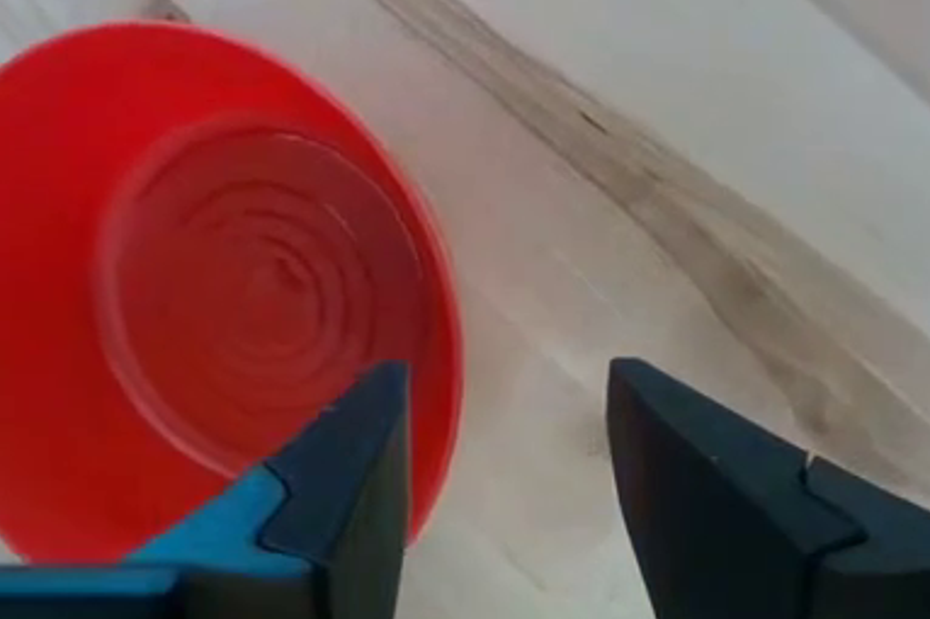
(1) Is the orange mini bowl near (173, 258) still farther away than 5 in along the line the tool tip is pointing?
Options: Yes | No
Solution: No
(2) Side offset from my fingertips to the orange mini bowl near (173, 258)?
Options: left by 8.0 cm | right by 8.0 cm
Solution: left by 8.0 cm
